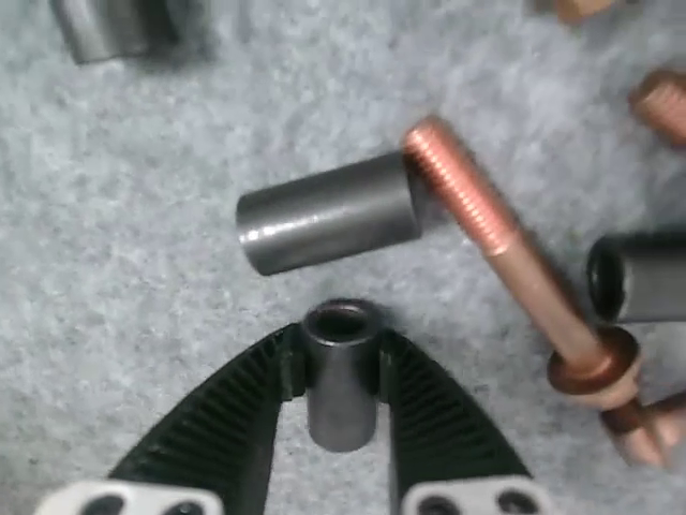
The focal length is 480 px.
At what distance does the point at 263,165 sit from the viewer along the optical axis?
0.10 meters

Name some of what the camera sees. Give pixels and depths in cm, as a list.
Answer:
- short black sleeve [342,379]: 10.6 cm
- copper bolt [504,252]: 9.9 cm

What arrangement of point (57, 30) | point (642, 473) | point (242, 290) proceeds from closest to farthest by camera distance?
point (57, 30) → point (242, 290) → point (642, 473)

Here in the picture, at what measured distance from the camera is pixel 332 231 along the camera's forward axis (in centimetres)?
9.3

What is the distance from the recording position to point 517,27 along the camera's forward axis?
0.293ft

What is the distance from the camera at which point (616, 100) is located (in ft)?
0.31

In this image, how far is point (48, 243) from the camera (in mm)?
114

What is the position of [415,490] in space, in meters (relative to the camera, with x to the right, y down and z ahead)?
(0.009, 0.035, 0.073)

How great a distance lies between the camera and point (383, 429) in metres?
0.14

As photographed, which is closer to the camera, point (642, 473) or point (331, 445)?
point (331, 445)

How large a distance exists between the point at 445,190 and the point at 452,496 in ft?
0.18

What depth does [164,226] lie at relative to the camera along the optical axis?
11.1cm

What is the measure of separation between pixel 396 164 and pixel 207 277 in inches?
2.17

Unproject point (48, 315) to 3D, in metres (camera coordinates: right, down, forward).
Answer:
(-0.077, 0.015, 0.123)

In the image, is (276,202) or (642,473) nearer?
(276,202)

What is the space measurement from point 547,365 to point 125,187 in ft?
0.36

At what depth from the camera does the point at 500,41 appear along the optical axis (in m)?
0.09

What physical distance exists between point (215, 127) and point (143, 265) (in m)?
0.04
